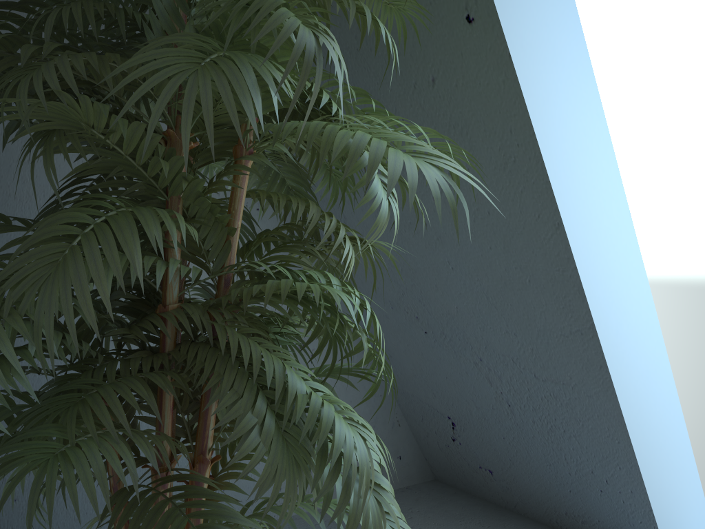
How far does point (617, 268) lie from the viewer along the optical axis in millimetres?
1783

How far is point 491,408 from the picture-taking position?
2298mm

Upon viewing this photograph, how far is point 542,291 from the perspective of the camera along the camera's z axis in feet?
5.81

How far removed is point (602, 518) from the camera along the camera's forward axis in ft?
7.30

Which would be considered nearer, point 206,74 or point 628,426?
point 206,74

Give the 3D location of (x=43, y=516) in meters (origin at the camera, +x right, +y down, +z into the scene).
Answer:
(-0.50, 0.41, 0.98)

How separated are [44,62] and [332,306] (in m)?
0.55

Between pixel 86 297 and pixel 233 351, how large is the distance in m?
0.23

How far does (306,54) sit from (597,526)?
2.28m

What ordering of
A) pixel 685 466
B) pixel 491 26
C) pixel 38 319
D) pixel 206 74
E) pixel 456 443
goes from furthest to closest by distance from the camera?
pixel 456 443
pixel 685 466
pixel 491 26
pixel 38 319
pixel 206 74

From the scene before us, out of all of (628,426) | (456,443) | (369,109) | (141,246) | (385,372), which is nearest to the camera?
(141,246)

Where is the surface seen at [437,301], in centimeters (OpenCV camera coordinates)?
(30, 13, 215)

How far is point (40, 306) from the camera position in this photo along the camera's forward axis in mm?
663

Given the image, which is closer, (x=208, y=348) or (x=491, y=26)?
(x=208, y=348)

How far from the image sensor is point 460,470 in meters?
2.76

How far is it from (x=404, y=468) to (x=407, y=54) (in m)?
1.95

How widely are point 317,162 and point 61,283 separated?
22.7 inches

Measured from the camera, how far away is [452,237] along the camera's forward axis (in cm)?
190

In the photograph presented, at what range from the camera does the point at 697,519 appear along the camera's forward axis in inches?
88.6

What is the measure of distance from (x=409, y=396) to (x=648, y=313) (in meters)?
1.10

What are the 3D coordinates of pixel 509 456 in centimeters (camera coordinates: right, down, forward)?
(62, 76, 241)

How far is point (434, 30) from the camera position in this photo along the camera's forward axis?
1.51m
